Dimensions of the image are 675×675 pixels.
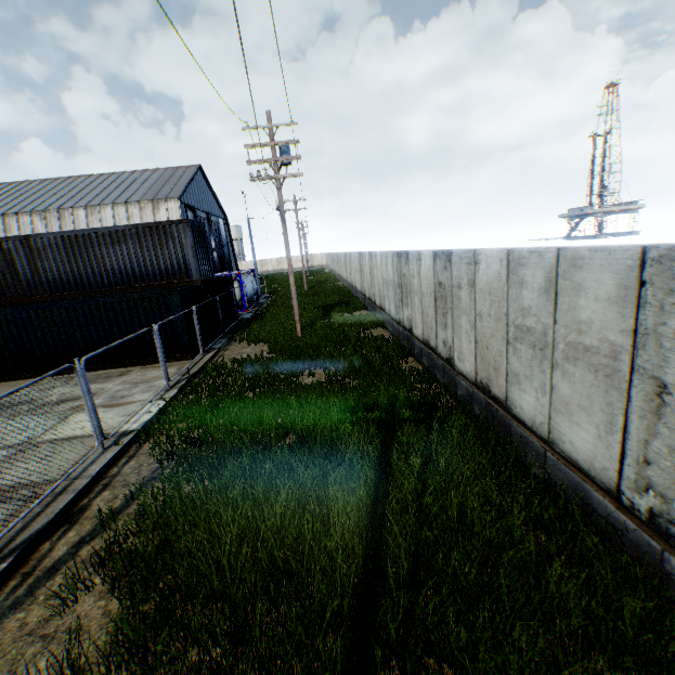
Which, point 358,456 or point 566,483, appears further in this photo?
point 358,456

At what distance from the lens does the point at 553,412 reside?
508 cm

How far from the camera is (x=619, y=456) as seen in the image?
399 cm

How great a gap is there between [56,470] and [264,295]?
95.9 feet

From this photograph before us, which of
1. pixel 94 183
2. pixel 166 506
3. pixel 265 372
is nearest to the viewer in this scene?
pixel 166 506

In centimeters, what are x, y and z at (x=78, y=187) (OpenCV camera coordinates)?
(-3228, -1864, 4330)

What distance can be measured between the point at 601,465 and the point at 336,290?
2915 cm

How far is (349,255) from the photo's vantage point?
30.0m

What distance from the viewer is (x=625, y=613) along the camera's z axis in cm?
320

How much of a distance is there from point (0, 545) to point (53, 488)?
1.12 metres

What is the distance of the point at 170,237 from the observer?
631 inches

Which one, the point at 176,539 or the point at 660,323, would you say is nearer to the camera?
the point at 660,323

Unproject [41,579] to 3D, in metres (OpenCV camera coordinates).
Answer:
(-4.21, 3.44, 4.93)

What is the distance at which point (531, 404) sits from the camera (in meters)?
5.61

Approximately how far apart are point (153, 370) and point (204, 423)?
21.5 feet

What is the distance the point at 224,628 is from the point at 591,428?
486 centimetres

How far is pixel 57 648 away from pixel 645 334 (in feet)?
23.9

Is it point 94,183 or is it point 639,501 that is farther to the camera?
point 94,183

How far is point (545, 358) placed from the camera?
16.8 feet

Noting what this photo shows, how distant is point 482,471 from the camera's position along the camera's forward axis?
19.6 ft

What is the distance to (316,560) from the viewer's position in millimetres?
4207

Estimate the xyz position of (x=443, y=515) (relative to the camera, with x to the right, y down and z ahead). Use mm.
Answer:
(1422, 2380, 4639)

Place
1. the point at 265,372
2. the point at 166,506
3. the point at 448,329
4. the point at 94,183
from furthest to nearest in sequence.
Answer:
1. the point at 94,183
2. the point at 265,372
3. the point at 448,329
4. the point at 166,506
